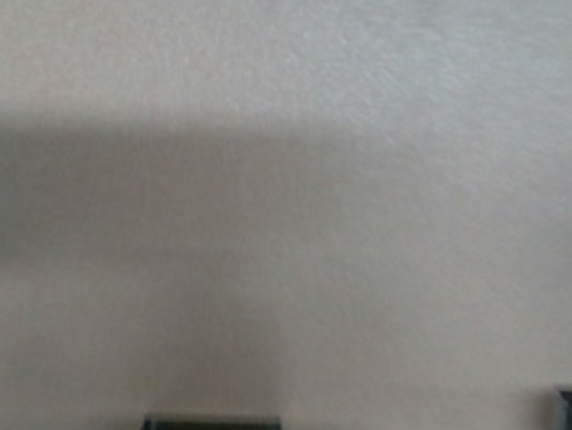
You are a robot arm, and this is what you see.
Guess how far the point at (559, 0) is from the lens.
16.0 centimetres
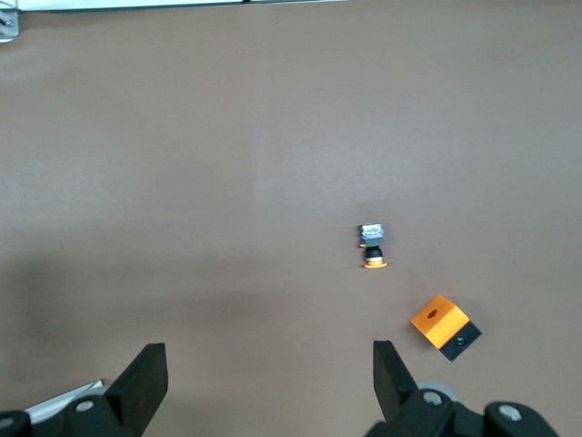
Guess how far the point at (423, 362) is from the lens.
64.9 centimetres
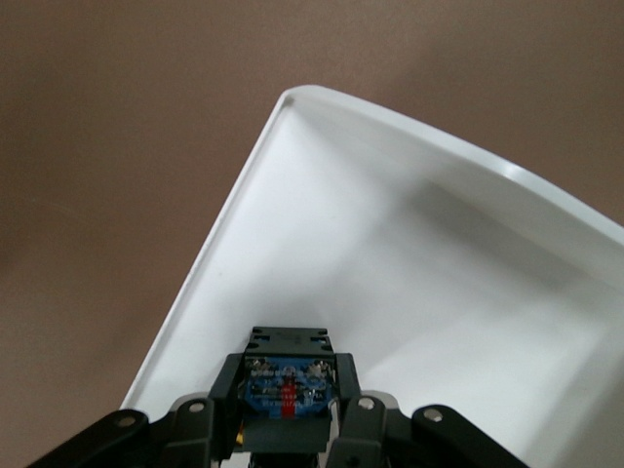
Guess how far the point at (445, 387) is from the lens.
18.0 centimetres
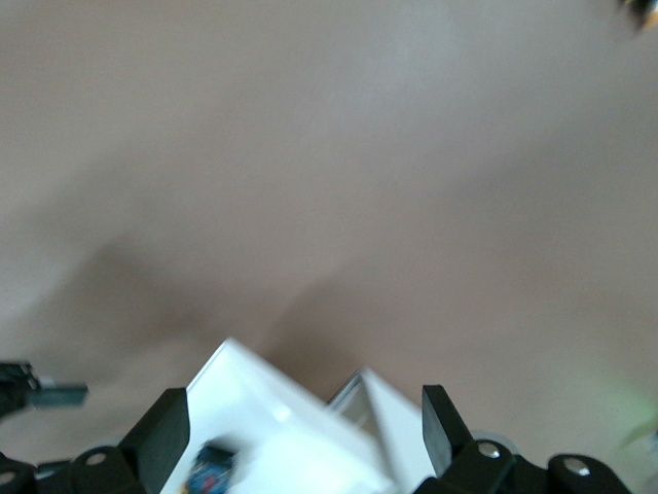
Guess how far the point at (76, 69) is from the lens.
44.0 centimetres
